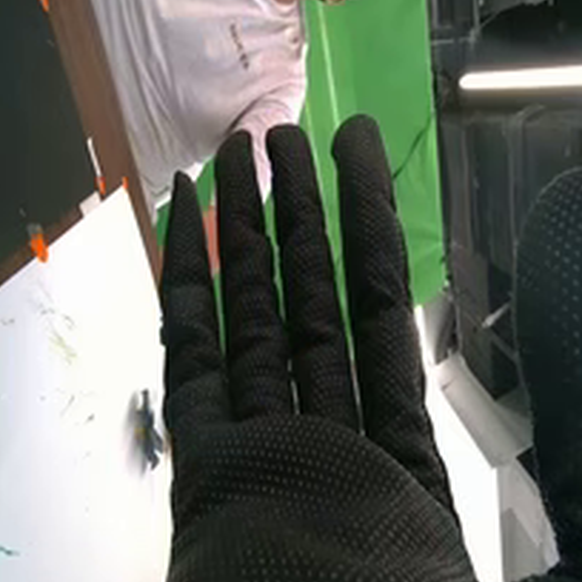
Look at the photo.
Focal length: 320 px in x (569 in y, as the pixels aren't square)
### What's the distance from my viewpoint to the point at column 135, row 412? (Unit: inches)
approx. 13.3 in

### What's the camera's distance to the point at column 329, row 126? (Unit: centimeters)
approx. 137.6 cm

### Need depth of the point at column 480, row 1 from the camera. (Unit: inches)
approx. 80.3 in

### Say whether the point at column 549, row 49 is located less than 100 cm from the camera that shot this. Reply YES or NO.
NO

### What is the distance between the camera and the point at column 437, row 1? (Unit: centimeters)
approx. 234.5 cm

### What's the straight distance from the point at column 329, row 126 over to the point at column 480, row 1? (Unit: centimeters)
approx. 139.8 cm

